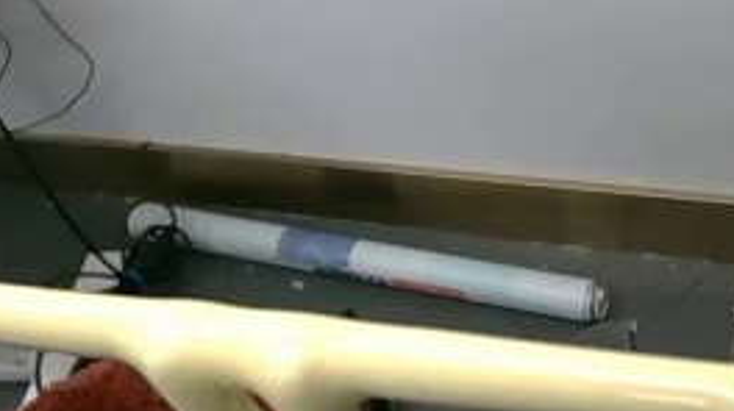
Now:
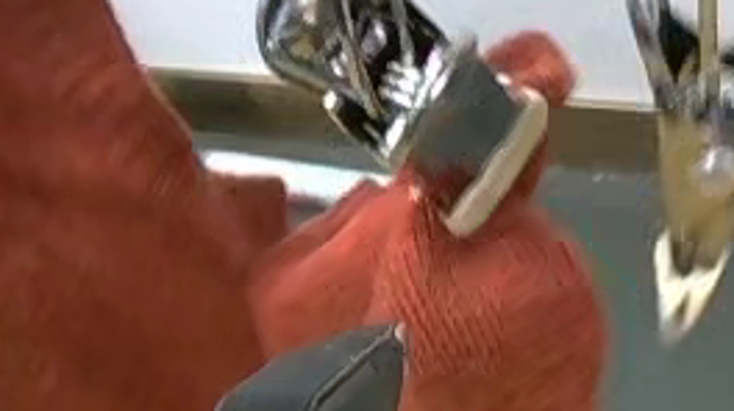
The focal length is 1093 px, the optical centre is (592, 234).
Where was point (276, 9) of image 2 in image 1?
moved
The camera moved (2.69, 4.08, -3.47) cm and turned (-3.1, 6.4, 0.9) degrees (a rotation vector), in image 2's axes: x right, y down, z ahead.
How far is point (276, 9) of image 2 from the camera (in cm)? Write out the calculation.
Match in image 1: it moved, so can't triangulate
Depth ≈ 18.4 cm
